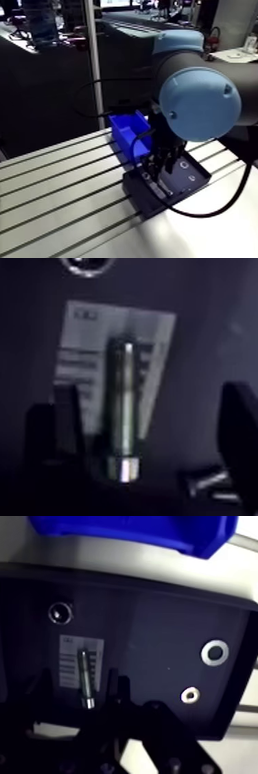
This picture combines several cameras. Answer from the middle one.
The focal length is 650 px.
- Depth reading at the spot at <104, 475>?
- 22.9 cm
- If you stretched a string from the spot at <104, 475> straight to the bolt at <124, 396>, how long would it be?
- 3.3 cm
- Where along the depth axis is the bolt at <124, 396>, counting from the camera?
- 21.4 cm
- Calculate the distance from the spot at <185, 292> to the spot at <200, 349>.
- 2.2 cm
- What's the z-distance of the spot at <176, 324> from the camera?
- 21.1 cm
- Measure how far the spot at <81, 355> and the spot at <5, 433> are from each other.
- 4.1 cm
